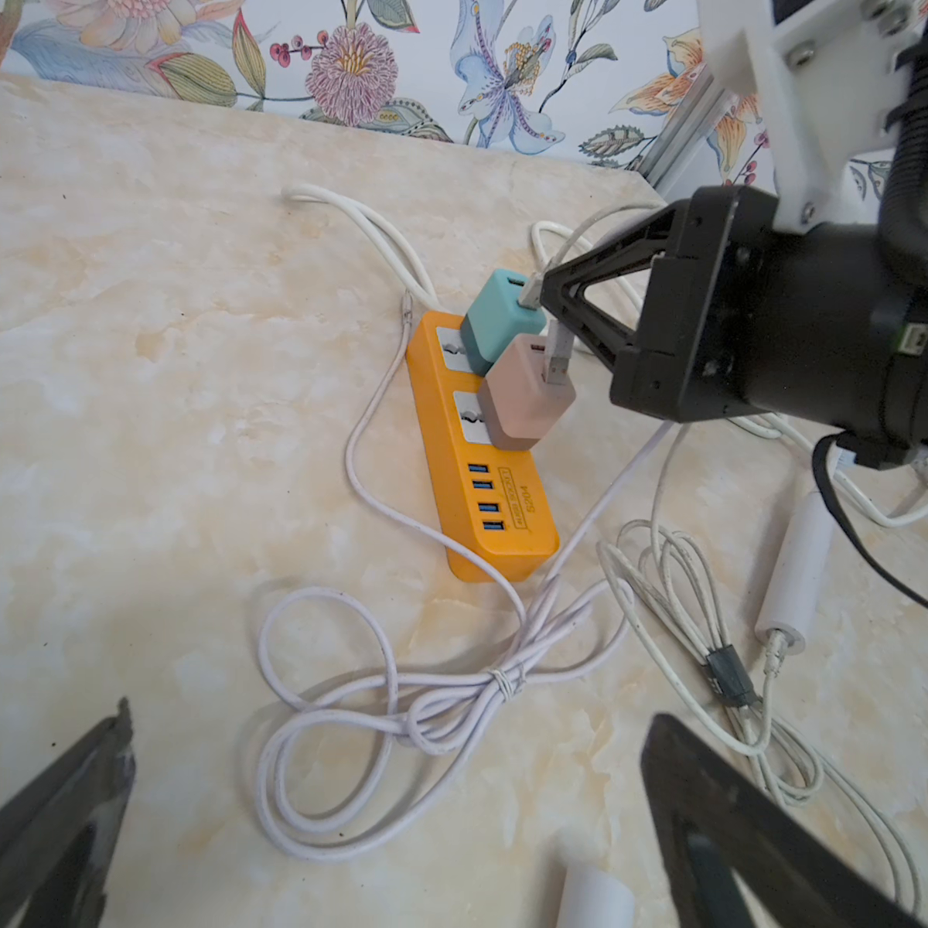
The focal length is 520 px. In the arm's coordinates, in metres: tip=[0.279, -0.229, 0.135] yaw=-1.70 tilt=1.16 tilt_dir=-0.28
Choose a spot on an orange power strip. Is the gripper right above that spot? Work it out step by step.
Orange power strip: at (488, 485)
Spot straight below the gripper: (281, 816)
Error right in the image ≈ 0.084 m
Error up in the image ≈ 0.134 m
Image right, in the arm's axes = (cos(yaw), sin(yaw)) = (cos(-1.70), sin(-1.70)) = (-0.129, -0.992)
Image up, in the arm's axes = (-sin(yaw), cos(yaw)) = (0.992, -0.129)
Move = error right × image right + error up × image up = 0.084 × (-0.129, -0.992) + 0.134 × (0.992, -0.129) = (0.122, -0.101) m
Target = tip + move = (0.279, -0.229) + (0.122, -0.101) = (0.401, -0.330) m
Length of the move = √(0.122² + (-0.101)²) = 0.158 m
Lined up (within 0.02 m)? 0.158 ≥ 0.02, so no
